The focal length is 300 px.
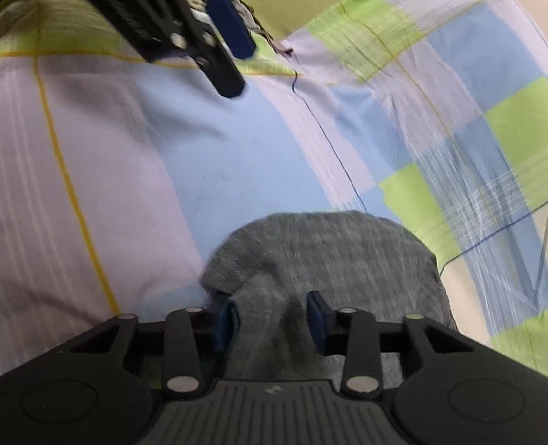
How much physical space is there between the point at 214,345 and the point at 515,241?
0.49m

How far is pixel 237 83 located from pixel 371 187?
0.859 ft

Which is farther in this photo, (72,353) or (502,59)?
(502,59)

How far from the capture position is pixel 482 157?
0.38 meters

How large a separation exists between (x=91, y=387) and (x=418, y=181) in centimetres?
47.7

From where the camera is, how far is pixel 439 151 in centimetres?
40.9

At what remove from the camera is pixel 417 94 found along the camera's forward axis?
1.320 ft

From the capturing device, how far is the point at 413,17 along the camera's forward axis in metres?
0.36

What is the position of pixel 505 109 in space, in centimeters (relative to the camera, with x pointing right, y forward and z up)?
(33.7, 33.4, 16.5)

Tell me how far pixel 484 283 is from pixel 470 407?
0.49 meters

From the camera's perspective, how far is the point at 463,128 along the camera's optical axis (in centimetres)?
37.9

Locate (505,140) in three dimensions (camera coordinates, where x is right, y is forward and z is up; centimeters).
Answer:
(33.8, 34.7, 12.0)

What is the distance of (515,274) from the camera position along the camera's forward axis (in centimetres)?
38.1

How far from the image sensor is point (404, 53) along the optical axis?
390 mm

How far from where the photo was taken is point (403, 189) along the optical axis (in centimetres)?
44.5

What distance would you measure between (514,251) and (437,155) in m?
0.20

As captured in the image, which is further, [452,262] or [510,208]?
[452,262]

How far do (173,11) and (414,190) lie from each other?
1.368 ft

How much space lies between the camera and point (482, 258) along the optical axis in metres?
0.41

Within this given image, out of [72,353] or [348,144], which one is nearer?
[72,353]

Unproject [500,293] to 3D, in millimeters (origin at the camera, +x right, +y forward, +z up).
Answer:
(375, 401, -117)
